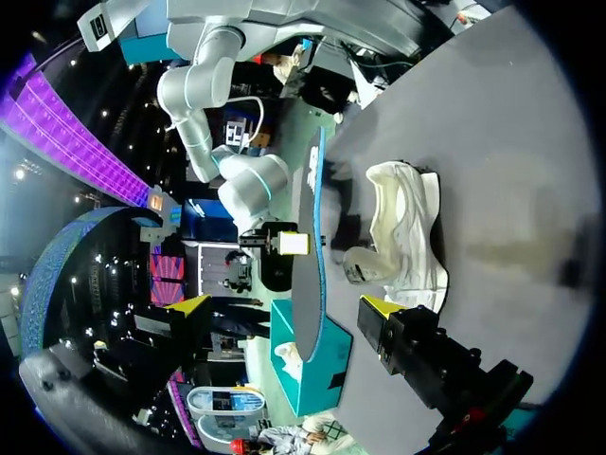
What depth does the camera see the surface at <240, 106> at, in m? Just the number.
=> 4.64
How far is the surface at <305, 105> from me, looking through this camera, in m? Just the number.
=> 3.11
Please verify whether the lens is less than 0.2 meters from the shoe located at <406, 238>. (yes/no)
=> No
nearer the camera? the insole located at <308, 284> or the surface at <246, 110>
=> insole located at <308, 284>
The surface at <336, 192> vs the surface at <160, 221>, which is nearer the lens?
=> surface at <336, 192>
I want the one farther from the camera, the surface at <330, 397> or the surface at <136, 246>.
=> surface at <136, 246>
